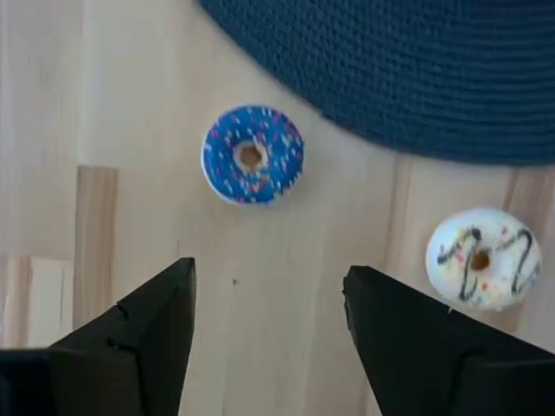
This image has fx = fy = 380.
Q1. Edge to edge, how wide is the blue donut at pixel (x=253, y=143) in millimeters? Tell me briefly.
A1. Roughly 46 millimeters.

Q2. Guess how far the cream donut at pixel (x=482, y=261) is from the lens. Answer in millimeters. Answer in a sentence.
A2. That's 174 millimeters.

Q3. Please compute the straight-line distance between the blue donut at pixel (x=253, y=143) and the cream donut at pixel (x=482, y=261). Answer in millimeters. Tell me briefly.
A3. 120 millimeters

